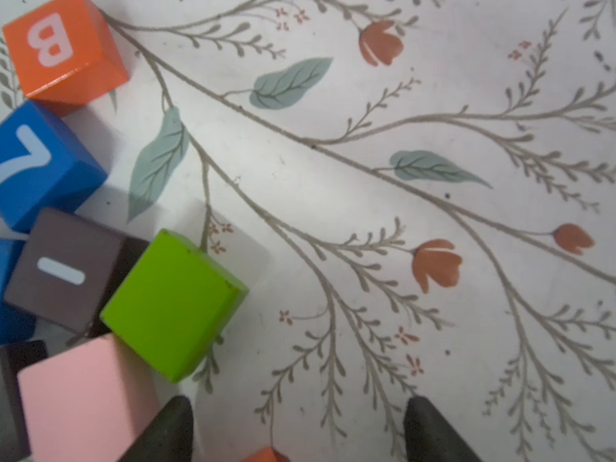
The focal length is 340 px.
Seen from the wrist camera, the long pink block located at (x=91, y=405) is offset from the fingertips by 5.7 cm to the left.
